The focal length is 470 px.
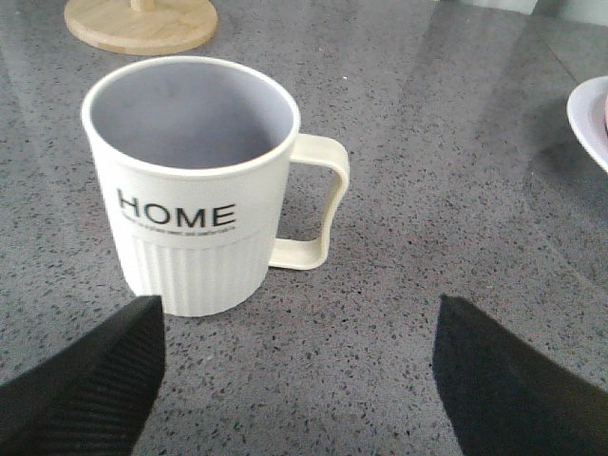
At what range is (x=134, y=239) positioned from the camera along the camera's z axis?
192mm

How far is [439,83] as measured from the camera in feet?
1.411

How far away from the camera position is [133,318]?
0.097 meters

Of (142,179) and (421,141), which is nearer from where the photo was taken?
(142,179)

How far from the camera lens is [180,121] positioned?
0.232 metres

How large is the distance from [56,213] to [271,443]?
172mm

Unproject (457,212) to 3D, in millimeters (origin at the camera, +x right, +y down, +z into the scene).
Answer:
(104, -3, 312)

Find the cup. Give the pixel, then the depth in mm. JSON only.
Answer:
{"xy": [195, 180], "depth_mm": 162}

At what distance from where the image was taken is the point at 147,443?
0.189 meters

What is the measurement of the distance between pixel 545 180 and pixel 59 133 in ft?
1.129

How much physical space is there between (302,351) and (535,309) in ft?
0.447

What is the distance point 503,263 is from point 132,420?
246 mm

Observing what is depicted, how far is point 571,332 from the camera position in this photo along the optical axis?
256mm

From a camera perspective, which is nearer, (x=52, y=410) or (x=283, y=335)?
(x=52, y=410)

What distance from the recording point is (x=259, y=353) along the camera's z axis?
223mm

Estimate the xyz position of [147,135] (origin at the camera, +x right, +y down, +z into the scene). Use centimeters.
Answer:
(-7.4, -3.9, 22.5)

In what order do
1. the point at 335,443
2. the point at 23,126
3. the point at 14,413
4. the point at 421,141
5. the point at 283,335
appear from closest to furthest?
1. the point at 14,413
2. the point at 335,443
3. the point at 283,335
4. the point at 23,126
5. the point at 421,141

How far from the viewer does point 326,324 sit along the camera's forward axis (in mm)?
239
